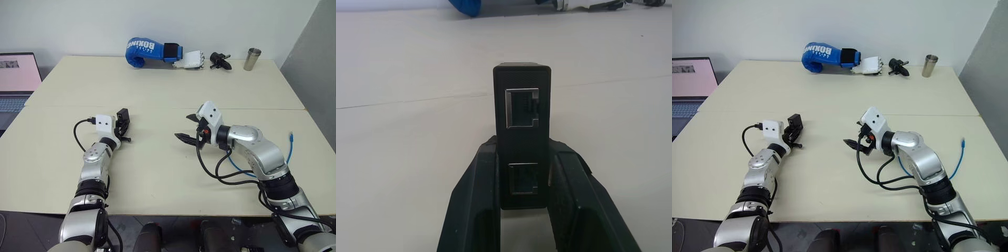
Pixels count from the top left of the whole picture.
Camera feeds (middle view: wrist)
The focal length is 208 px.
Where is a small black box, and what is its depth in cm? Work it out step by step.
Location: (522, 136)
Edge pixels: (497, 135), (548, 135)
Apparent size = 548 − 497 = 51 px
Physical size ≈ 2.0 cm
Distance = focal length × physical size / apparent size = 208 × 2.0 / 51 = 8.2 cm
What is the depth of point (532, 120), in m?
0.079
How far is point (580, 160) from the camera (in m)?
0.074
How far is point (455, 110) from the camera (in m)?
0.171
